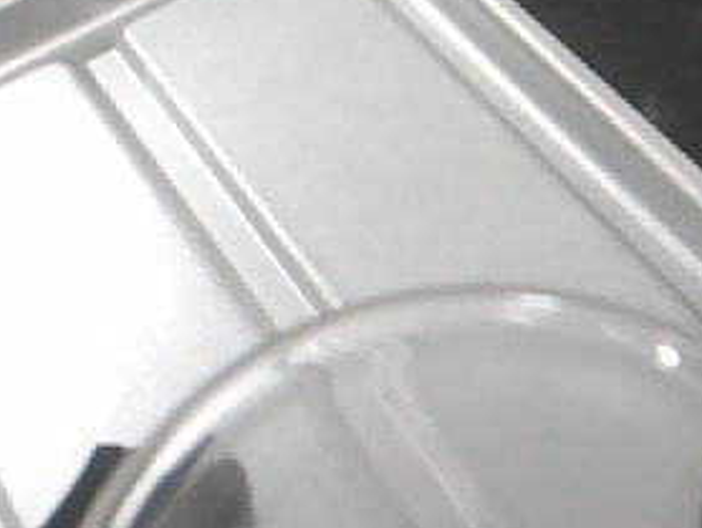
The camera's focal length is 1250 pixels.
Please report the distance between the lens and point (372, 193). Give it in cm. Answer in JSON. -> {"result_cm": 16.7}
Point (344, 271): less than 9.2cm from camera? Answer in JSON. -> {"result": false}
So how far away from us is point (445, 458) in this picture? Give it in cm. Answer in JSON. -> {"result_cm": 11.9}
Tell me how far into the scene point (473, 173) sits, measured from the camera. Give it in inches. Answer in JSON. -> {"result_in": 6.5}
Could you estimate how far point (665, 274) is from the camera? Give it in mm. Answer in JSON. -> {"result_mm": 151}
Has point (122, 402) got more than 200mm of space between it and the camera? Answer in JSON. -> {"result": false}
